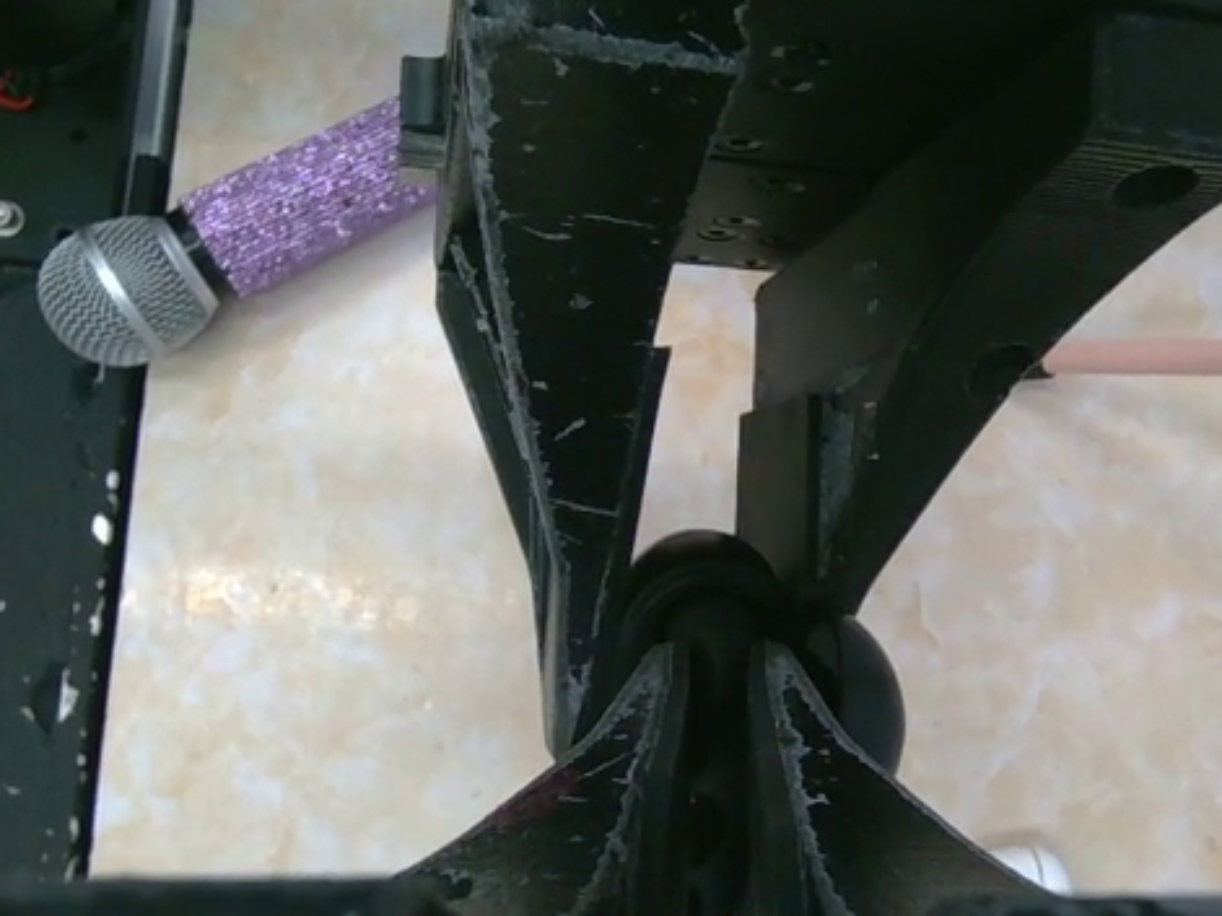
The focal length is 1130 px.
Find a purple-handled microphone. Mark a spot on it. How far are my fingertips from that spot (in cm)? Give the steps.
Where the fingertips would meet: pixel (723, 669), depth ≈ 14.9 cm
Purple-handled microphone: pixel (136, 284), depth ≈ 38.1 cm
Ahead = object depth - fingertip depth = 38.1 - 14.9 = 23.2 cm
Right of the fingertips ≈ -20.7 cm
Down from the fingertips ≈ -9.9 cm
Straight-line distance = √(ahead² + right² + down²) = √(23.2² + (-20.7)² + (-9.9)²) = 32.6 cm
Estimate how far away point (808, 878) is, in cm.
7.7
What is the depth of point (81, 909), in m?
0.034
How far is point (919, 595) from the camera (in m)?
0.463
